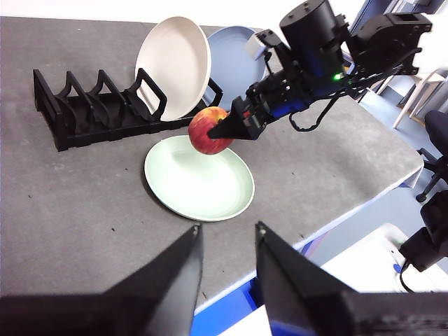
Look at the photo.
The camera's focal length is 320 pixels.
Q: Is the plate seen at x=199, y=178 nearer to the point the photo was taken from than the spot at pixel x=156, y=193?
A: No
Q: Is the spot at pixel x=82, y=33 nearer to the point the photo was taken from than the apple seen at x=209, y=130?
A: No
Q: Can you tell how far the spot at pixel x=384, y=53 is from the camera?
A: Around 39.3 centimeters
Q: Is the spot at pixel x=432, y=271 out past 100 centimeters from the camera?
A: No
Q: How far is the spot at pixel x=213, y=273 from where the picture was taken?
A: Around 46.2 centimeters
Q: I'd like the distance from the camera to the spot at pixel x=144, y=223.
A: Around 48.0 centimeters
